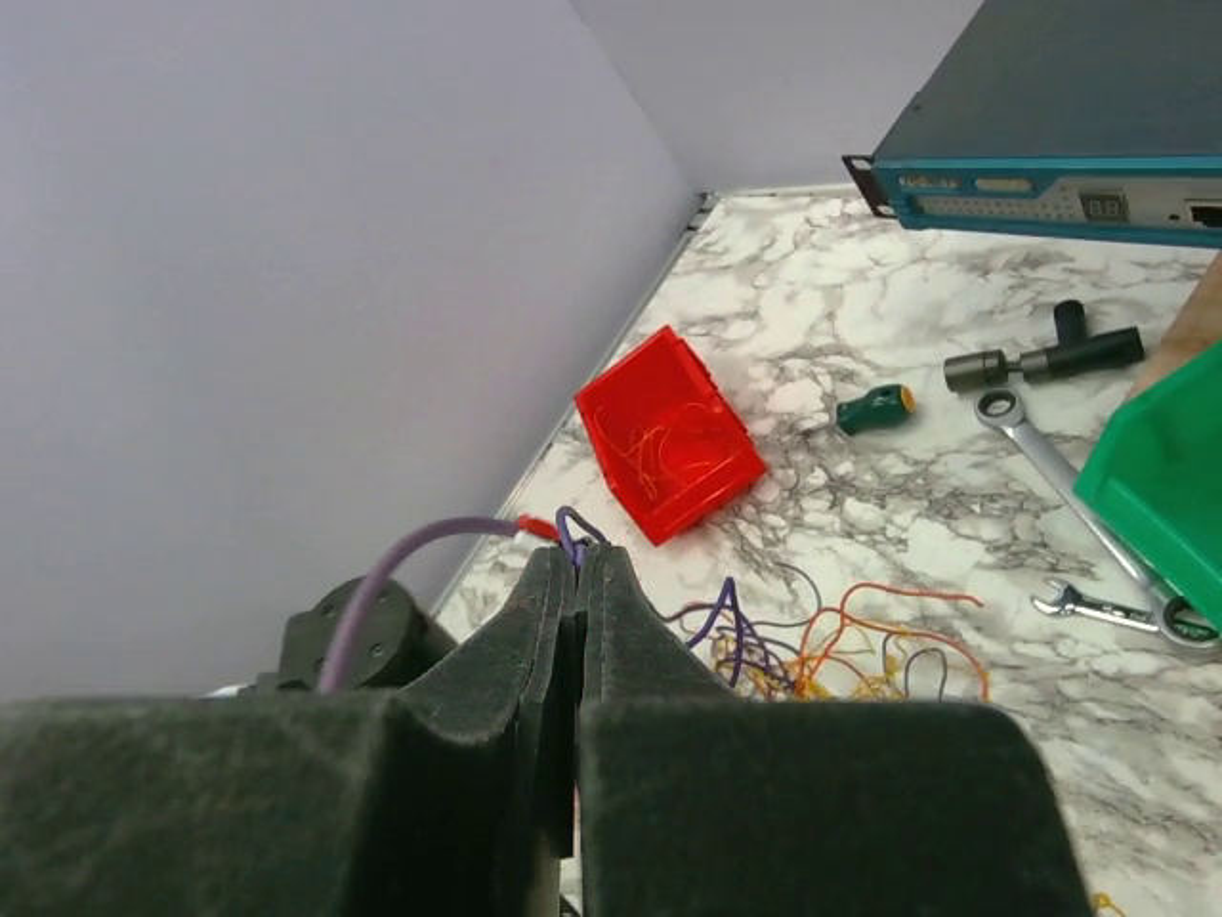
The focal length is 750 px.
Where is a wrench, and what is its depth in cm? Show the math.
Position in the image: (999, 409)
Edge pixels: (985, 392), (1177, 618)
Span in pixels = √((1177 - 985)² + (618 - 392)²) = 297 px
Real span ≈ 20.7 cm
Distance from the camera = focal length × real span / span in pixels = 750 × 20.7 / 297 = 52.3 cm
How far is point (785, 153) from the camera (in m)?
0.836
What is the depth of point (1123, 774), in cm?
41.1
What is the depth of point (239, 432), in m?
0.704
